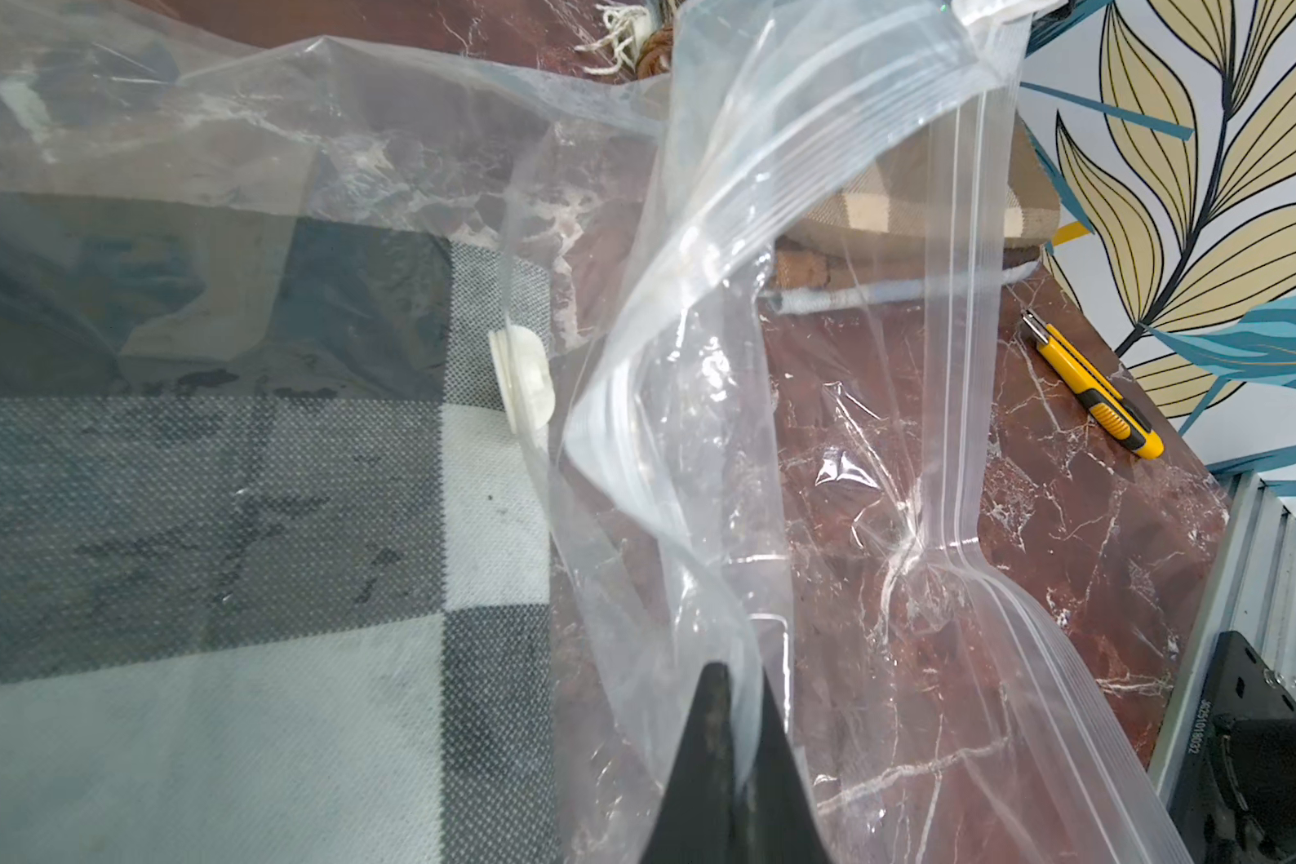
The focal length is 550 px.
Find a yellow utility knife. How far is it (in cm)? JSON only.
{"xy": [1099, 396], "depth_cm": 46.5}
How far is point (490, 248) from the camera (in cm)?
29.1
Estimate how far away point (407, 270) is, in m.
0.265
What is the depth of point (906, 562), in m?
0.310
